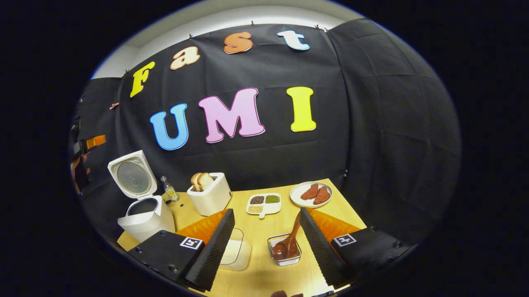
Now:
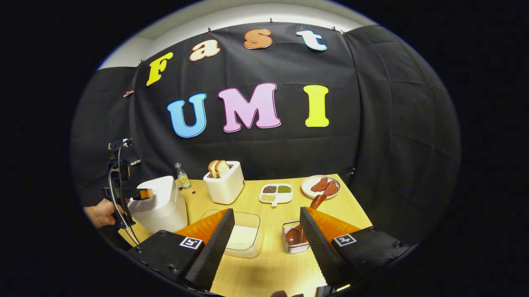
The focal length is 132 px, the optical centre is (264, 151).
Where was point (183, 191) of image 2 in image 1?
[171, 204]
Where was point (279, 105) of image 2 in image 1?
[262, 111]
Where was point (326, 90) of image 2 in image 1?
[311, 91]
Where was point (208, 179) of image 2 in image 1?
[192, 192]
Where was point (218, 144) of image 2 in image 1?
[201, 156]
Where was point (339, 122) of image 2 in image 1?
[326, 124]
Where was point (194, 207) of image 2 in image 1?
[182, 220]
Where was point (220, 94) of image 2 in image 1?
[200, 103]
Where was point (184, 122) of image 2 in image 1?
[167, 134]
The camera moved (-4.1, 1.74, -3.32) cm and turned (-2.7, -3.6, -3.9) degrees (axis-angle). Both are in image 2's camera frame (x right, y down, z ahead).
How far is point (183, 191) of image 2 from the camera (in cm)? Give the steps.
Match in image 1: (171, 204)
Lens distortion: too large to triangulate
Estimated depth ≈ 67.6 cm
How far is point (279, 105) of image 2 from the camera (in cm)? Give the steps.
Match in image 1: (262, 111)
Lens distortion: too large to triangulate
Estimated depth ≈ 73.6 cm
